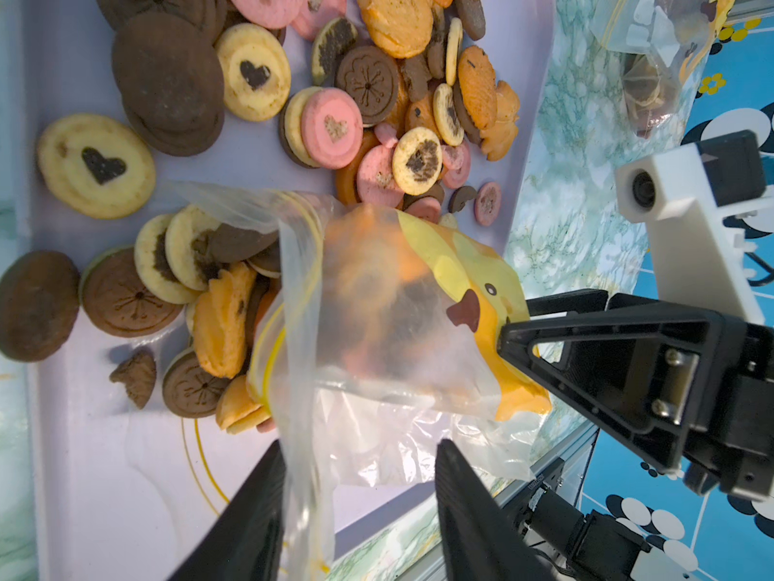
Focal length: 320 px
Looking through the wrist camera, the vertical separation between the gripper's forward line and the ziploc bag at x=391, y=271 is 2.7 cm up.
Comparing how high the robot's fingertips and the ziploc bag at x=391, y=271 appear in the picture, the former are lower.
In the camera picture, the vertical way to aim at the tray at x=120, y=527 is down.
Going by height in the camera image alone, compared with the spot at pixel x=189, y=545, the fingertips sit higher.
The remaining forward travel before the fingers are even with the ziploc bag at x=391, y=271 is 6.1 cm.
